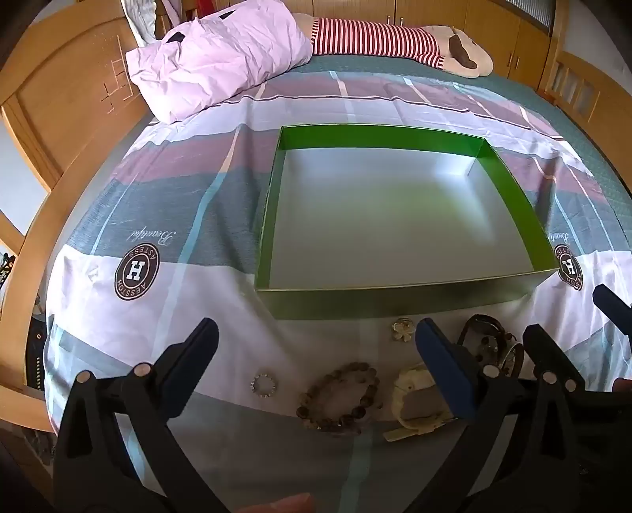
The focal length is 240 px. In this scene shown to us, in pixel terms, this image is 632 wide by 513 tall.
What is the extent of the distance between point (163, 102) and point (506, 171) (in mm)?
664

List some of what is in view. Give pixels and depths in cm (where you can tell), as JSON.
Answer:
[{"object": "green box", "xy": [509, 186], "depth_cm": 21.5}, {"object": "cream watch", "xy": [414, 399], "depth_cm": 16.8}, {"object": "small clover charm", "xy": [402, 328], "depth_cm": 19.7}, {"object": "silver ring", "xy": [264, 383]}, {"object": "brown bead bracelet", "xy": [339, 397]}, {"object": "pink pillow", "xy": [221, 59], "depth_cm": 42.2}]

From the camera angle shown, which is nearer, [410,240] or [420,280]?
[420,280]

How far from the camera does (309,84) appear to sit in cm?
50.4

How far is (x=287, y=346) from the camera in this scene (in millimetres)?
200

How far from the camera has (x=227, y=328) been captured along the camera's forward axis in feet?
0.690

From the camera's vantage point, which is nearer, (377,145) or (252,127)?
(377,145)

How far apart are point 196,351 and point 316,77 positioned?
68.5 cm

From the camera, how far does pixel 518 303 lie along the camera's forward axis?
0.200 m

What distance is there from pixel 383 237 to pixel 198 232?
216 millimetres

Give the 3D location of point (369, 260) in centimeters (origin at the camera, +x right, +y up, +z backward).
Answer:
(5.4, -0.9, -24.1)

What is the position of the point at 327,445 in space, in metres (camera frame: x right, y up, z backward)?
(0.010, -0.159, -0.152)

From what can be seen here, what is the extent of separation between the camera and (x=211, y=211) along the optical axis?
28.7 centimetres

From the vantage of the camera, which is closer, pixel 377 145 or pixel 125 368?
pixel 125 368

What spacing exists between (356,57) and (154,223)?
2.900ft

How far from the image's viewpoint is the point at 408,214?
0.270 metres

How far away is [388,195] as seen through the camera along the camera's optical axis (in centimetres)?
28.6

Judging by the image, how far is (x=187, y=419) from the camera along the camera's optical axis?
161 mm
